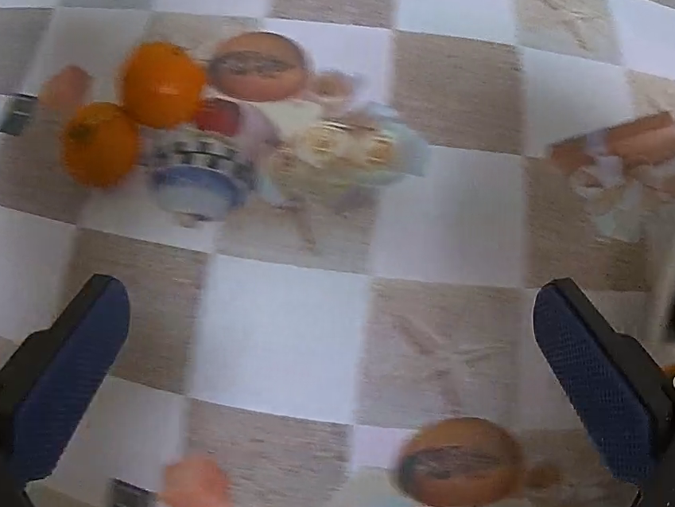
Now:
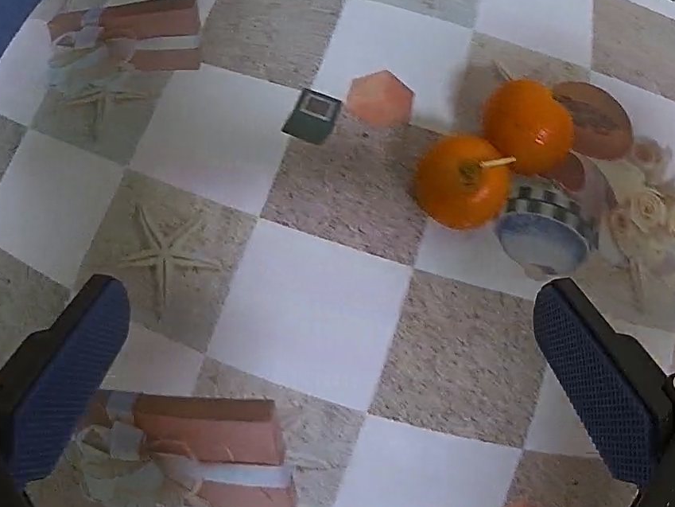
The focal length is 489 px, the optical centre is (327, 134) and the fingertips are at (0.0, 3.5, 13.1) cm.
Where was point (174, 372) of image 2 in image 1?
out of view
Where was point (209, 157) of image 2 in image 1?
out of view
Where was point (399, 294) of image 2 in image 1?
[67, 250]
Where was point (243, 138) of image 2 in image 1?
out of view
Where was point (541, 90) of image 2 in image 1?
[163, 47]
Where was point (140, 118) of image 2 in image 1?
out of view
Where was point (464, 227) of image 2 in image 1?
[107, 185]
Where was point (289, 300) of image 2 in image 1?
out of view
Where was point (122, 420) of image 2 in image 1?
out of view
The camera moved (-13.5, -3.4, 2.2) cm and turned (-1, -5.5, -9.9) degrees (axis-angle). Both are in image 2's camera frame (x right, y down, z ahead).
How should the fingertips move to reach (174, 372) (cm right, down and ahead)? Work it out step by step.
In image 1: out of view, so can't triangulate
Estimated depth ≈ 17.2 cm
Right of the camera ≈ -6.1 cm
Down from the camera ≈ 9.4 cm
From the fingertips = (right, down, depth) - fingertips = (-6.1, 9.4, 17.2) - (0.0, 3.5, 13.1) = (-6.1, 5.9, 4.1) cm
Between the fingers? no
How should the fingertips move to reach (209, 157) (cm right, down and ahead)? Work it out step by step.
In image 1: out of view, so can't triangulate
Estimated depth ≈ 21.2 cm
Right of the camera = (x - centre x) × depth / focal length = (209 - 327) × 21.2 / 489 = -5.1 cm
Down from the camera = (y - centre y) × depth / focal length = (157 - 134) × 21.2 / 489 = 1.0 cm
From the fingertips = (right, down, depth) - fingertips = (-5.1, 1.0, 21.2) - (0.0, 3.5, 13.1) = (-5.1, -2.5, 8.1) cm
Between the fingers? no
